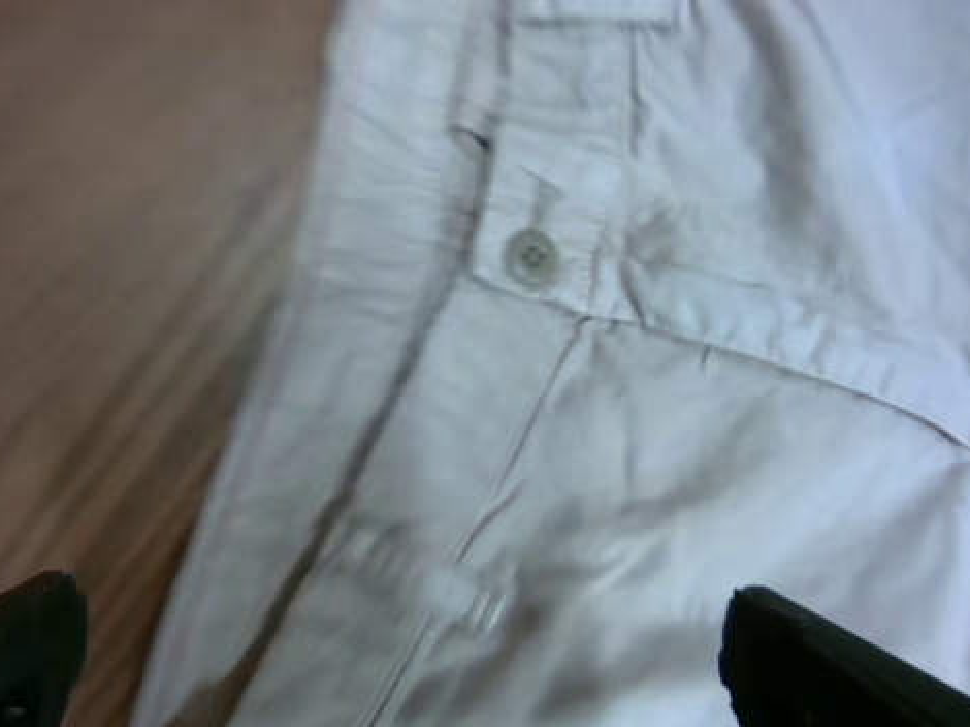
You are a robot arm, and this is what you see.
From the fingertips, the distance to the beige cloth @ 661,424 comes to 6 inches.
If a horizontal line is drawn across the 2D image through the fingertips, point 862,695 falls below it.
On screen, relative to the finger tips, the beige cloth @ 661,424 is higher.
